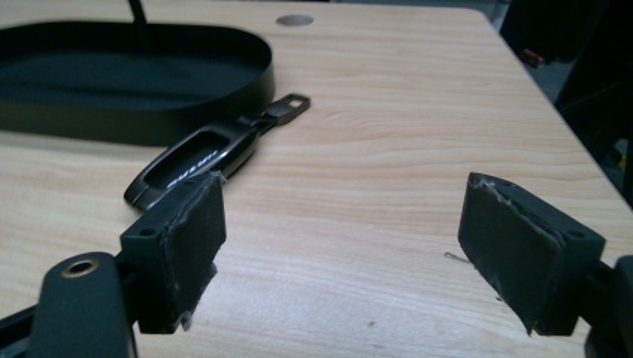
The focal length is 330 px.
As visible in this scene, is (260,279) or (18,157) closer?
(260,279)

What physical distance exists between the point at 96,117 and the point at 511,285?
9.53 inches

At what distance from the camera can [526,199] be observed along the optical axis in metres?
0.08

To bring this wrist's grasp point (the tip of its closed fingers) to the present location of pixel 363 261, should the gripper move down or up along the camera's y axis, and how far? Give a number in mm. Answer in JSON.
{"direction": "down", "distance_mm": 34}

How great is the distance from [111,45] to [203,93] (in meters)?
0.15

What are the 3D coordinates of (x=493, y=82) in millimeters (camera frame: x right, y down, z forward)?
(160, -87, 291)

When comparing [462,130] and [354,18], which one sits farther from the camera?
[354,18]

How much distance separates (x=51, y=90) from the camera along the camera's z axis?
278mm

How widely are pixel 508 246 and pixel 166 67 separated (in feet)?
1.06

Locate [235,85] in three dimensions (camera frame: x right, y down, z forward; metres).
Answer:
(-0.071, -0.081, 0.283)

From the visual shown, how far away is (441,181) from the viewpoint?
0.20 m

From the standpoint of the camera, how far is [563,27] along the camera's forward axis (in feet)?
4.13

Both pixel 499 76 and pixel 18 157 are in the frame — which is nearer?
pixel 18 157

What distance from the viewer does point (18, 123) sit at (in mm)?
227

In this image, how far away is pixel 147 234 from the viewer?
6.6cm

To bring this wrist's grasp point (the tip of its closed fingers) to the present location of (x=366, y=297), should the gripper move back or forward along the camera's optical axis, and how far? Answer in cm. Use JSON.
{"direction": "forward", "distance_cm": 3.1}

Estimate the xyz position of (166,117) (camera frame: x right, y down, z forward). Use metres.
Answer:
(-0.096, -0.039, 0.207)

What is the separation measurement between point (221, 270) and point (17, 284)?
0.306 feet

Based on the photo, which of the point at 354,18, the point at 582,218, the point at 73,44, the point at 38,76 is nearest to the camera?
the point at 582,218

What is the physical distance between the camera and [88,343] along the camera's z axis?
44 millimetres

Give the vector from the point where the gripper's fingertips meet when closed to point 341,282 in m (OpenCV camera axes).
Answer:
(0.003, 0.041, 0.037)

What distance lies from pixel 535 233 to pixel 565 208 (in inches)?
5.81

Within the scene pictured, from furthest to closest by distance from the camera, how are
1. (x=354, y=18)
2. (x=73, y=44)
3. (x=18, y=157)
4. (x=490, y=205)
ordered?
(x=354, y=18)
(x=73, y=44)
(x=18, y=157)
(x=490, y=205)

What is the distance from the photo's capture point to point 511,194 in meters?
0.08

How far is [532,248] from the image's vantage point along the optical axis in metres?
0.07

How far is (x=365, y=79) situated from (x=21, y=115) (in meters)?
0.26

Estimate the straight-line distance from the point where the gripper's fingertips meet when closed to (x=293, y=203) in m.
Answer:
0.08
